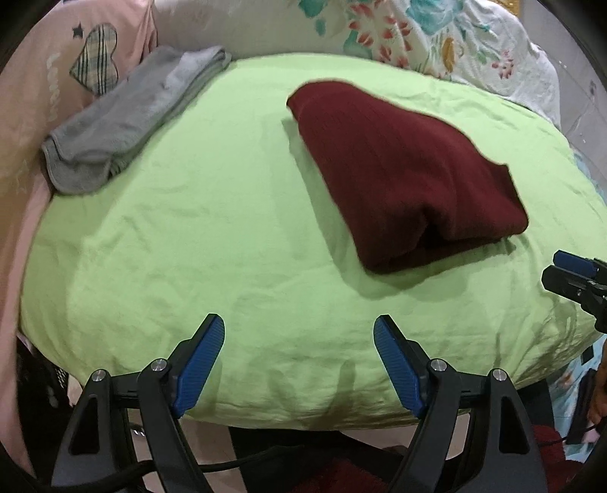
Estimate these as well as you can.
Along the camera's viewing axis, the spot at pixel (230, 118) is 31.8 cm out.
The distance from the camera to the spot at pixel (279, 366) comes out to 14.3 cm.
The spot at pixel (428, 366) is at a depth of 6.9 cm.
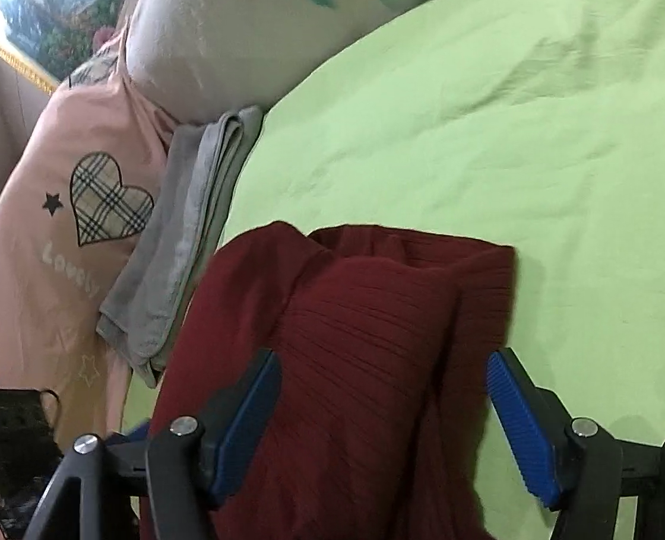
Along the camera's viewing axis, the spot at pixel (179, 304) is 52.0 cm out.
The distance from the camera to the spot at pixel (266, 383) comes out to 10.3 cm.
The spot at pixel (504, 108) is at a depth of 22.6 cm.
